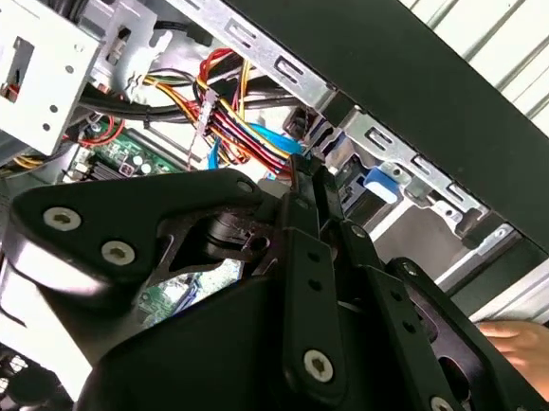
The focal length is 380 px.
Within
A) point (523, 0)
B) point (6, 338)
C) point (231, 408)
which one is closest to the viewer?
point (231, 408)

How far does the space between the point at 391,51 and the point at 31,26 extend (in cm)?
14.1

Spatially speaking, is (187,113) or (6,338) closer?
(6,338)

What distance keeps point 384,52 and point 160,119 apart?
189mm

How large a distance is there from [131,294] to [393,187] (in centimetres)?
13.9

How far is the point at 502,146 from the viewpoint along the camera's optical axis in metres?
0.154

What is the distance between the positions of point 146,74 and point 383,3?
0.593 ft

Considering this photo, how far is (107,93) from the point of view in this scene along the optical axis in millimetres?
264

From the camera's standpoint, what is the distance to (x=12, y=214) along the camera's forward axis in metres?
0.068

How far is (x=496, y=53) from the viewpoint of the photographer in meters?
0.300

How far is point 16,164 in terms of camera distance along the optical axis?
32.5 centimetres

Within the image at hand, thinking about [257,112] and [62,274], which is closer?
[62,274]

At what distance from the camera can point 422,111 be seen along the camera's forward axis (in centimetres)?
14.9

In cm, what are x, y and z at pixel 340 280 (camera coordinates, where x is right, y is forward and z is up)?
(2.0, 11.1, -2.2)

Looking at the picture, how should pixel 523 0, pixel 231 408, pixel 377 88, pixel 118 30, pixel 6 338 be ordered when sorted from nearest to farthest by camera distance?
pixel 231 408 → pixel 6 338 → pixel 377 88 → pixel 118 30 → pixel 523 0

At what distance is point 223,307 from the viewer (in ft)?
0.251

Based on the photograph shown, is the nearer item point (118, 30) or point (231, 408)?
point (231, 408)

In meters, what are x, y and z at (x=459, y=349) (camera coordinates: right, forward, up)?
(0.049, 0.098, -0.038)

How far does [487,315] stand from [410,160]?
0.356m

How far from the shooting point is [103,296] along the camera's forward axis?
6.8 cm

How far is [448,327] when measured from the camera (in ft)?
0.337

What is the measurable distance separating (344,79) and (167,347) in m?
0.119

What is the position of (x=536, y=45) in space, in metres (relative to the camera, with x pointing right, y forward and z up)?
(0.210, 0.295, 0.128)
